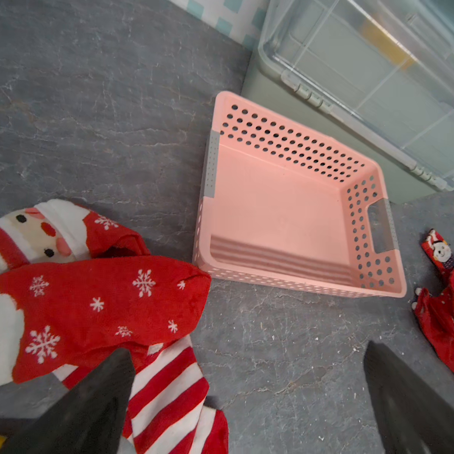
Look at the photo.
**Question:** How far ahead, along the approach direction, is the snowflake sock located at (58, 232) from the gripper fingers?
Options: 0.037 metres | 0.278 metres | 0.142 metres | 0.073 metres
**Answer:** 0.142 metres

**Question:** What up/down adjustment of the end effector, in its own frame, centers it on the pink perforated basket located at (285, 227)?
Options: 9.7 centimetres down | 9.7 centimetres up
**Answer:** 9.7 centimetres down

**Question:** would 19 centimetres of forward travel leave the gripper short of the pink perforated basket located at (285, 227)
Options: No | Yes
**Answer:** Yes

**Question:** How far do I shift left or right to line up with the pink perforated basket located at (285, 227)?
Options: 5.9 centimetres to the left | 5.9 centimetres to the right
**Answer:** 5.9 centimetres to the right

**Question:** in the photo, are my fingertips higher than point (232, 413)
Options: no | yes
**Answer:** yes

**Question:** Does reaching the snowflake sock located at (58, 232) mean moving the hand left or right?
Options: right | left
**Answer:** left

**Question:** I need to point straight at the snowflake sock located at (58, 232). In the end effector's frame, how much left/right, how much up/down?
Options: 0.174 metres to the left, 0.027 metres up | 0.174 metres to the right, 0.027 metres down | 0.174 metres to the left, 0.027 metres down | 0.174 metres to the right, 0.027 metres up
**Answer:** 0.174 metres to the left, 0.027 metres down

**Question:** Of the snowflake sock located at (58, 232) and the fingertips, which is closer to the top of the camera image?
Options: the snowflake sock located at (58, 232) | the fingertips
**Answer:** the snowflake sock located at (58, 232)

